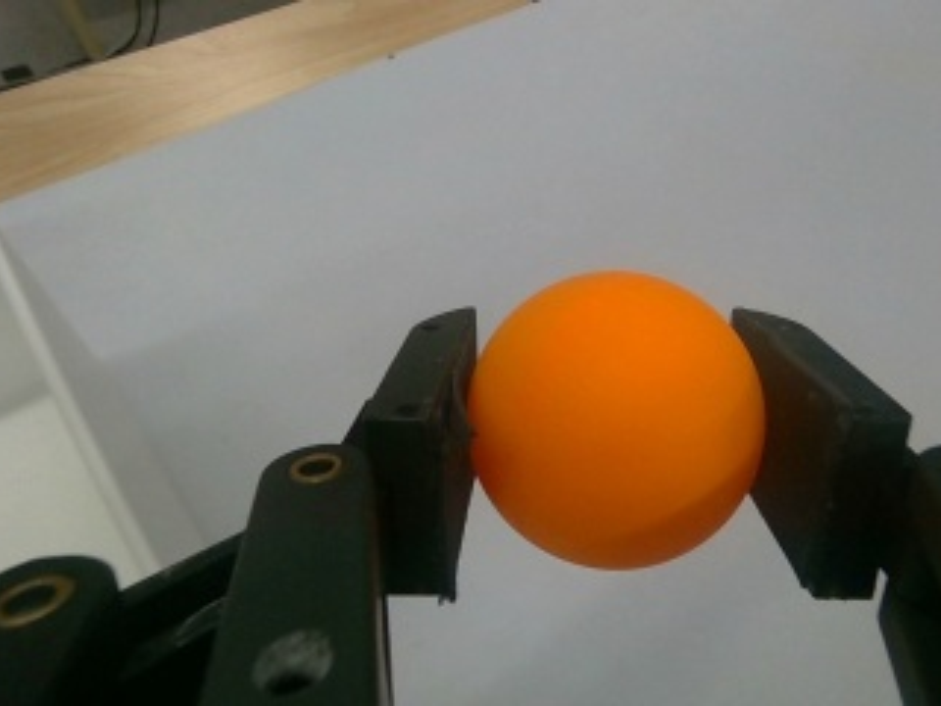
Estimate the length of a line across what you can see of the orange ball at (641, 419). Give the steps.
Real size ~ 4.0 cm
Edge pixels: (471, 419), (763, 419)
Apparent size = 763 - 471 = 292 px
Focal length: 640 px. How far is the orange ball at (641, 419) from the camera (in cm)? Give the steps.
Depth = focal length * real size / apparent size = 640 * 4.0 / 292 = 8.8 cm
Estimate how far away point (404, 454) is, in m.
0.076
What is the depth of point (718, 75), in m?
0.374
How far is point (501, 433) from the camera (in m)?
0.086
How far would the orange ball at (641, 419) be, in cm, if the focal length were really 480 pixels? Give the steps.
Depth = focal length * real size / apparent size = 480 * 4.0 / 292 = 6.6 cm
